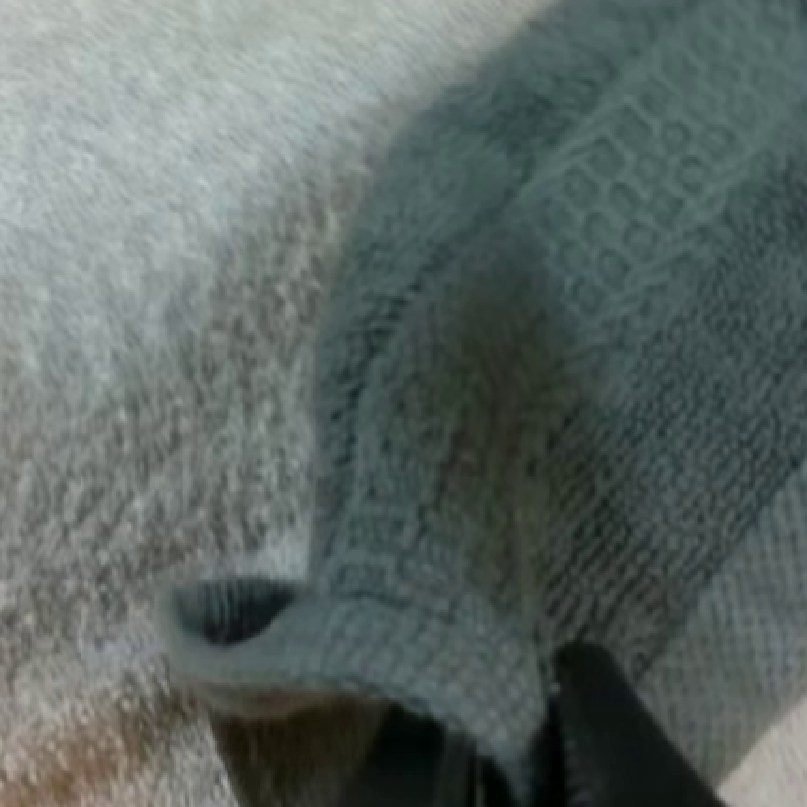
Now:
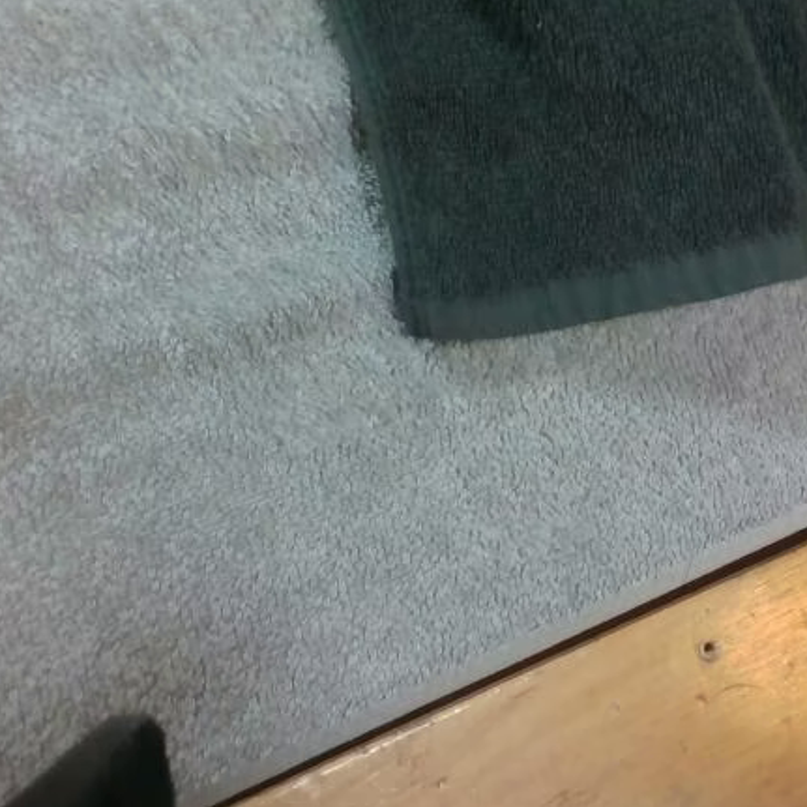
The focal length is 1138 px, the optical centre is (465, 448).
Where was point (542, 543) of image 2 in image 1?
out of view
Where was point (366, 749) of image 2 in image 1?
out of view
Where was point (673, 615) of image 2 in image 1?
out of view
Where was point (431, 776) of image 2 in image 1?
out of view
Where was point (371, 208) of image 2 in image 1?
[215, 793]
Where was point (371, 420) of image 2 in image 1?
out of view
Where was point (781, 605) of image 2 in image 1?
out of view
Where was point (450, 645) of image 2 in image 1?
out of view
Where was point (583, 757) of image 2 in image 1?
out of view
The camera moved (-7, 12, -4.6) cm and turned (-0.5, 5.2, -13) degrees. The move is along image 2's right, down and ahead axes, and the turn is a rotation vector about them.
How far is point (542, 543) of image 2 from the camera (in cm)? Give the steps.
In image 1: out of view, so can't triangulate
Depth by eye ≈ 31.1 cm
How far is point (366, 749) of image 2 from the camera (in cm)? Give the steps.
In image 1: out of view, so can't triangulate
Depth by eye ≈ 29.1 cm
